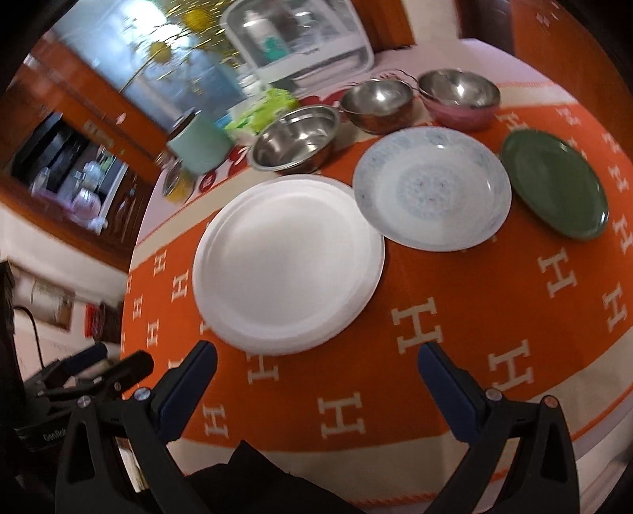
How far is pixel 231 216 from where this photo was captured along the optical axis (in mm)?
303

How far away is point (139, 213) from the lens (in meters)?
1.25

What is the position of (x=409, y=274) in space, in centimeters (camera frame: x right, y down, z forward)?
(9.1, 0.2, 22.7)

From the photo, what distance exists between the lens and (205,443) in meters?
0.24

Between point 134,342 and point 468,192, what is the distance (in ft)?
2.04

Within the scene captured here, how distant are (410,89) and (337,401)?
399 millimetres

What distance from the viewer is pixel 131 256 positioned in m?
1.08

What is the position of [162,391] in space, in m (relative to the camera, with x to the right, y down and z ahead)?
(-0.059, 0.045, 0.070)

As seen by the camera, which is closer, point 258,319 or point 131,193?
point 258,319

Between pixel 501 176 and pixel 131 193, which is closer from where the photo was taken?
pixel 501 176

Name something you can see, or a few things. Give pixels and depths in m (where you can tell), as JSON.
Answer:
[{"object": "green plate", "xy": [554, 183]}, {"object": "smaller steel bowl", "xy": [376, 103], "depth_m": 0.293}, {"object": "pink-sided steel bowl", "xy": [459, 99]}, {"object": "white plastic case", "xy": [300, 43]}, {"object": "pale patterned plate", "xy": [431, 188], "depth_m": 0.242}, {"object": "large white plate", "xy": [286, 260], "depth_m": 0.275}]

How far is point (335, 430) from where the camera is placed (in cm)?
19.9

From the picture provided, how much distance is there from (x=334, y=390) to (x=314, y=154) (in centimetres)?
27.0

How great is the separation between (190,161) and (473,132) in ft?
1.72

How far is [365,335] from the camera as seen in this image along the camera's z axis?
22.4cm

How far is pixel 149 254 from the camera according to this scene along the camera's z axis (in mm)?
463

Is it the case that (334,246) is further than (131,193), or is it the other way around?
(131,193)

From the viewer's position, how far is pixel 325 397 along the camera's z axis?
21.6 centimetres
